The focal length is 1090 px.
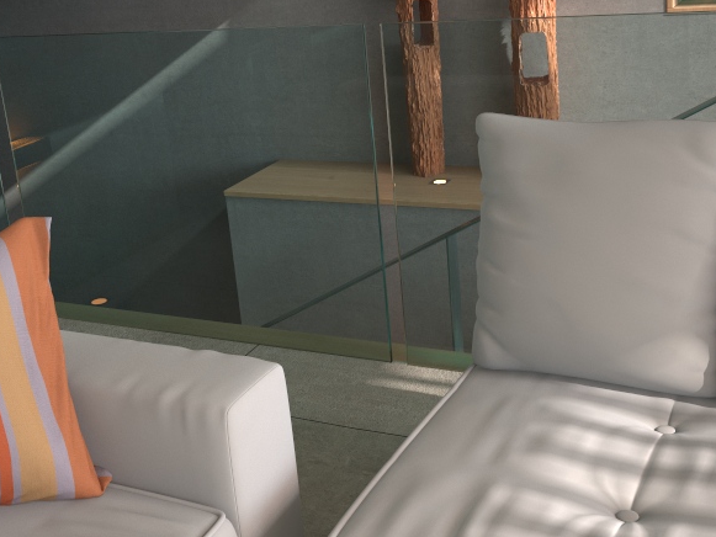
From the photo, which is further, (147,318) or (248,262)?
(147,318)

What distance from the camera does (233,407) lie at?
1763mm

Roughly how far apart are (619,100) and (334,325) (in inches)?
42.1

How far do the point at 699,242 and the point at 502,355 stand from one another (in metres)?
0.43

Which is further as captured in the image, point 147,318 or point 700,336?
point 147,318

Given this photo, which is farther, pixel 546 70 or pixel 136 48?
pixel 136 48

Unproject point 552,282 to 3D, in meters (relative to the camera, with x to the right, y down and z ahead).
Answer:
(0.36, 0.02, 2.06)

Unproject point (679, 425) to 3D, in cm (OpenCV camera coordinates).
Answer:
(56, 28, 200)

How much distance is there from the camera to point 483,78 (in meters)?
2.76

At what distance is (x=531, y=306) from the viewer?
209cm

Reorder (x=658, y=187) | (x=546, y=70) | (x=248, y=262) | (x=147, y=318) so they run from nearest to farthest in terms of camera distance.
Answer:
(x=658, y=187) < (x=546, y=70) < (x=248, y=262) < (x=147, y=318)

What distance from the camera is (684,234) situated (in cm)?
198

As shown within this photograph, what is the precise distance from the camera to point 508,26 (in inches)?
106

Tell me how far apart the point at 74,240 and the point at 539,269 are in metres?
1.97

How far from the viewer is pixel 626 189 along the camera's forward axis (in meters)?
2.00

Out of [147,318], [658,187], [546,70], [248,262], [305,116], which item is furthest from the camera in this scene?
[147,318]

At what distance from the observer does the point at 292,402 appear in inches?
118

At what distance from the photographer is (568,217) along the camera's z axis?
6.67 feet

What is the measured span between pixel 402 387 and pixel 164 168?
0.99 meters

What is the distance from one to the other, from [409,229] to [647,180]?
1.09 m

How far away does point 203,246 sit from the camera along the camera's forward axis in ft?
10.9

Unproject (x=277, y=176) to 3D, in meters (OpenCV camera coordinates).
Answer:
(-0.23, -0.27, 3.13)

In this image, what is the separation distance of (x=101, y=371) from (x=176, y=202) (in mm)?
1478
